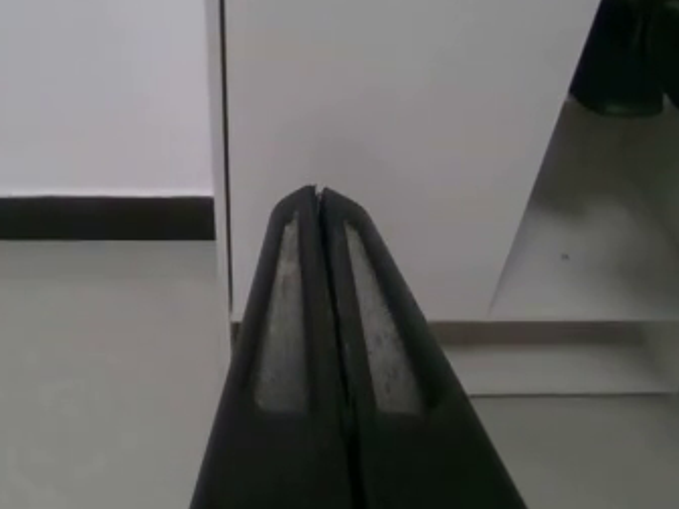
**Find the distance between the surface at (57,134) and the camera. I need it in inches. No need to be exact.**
Around 31 inches.

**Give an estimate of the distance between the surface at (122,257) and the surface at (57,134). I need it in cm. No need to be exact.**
19 centimetres or so.

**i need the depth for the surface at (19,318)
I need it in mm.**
The camera is 791 millimetres from the surface at (19,318).

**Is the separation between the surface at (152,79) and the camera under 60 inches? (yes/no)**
yes

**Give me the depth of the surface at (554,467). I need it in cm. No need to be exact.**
Looks like 74 centimetres.

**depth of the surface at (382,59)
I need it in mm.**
That's 464 millimetres.

